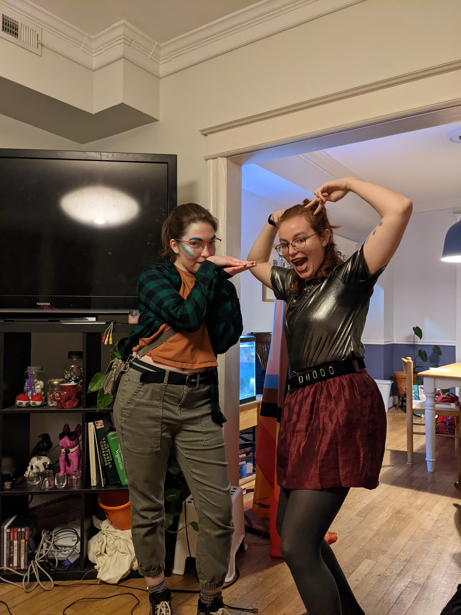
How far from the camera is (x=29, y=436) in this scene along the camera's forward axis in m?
2.34

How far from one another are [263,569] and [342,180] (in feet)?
5.94

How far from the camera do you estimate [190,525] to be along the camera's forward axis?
2115mm

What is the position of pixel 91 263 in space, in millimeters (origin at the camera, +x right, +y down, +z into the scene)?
(-669, -209, 2244)

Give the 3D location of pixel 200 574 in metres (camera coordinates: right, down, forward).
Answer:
(-0.10, 0.92, 1.61)

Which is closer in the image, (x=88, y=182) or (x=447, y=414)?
(x=88, y=182)

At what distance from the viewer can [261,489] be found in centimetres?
271

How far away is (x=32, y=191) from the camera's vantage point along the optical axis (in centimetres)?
223

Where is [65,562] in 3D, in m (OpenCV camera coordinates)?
(-0.76, 1.17, 2.14)

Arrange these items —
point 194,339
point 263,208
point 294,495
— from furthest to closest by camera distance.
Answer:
point 263,208, point 194,339, point 294,495

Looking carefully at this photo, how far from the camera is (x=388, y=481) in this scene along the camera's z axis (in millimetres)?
3559

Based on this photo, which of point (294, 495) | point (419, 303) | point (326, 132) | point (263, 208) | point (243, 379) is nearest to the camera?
point (294, 495)

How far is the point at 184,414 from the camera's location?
62.9 inches

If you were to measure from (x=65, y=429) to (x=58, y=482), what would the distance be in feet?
0.80

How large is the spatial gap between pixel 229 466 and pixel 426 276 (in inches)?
199

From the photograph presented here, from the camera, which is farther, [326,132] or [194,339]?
[326,132]

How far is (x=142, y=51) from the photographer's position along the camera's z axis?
97.3 inches

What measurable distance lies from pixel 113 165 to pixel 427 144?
9.40ft

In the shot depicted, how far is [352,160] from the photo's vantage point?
434 cm

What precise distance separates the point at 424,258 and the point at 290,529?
5888mm

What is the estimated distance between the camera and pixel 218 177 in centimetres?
233

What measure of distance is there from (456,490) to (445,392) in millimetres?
2055

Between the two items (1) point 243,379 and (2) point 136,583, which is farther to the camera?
(1) point 243,379
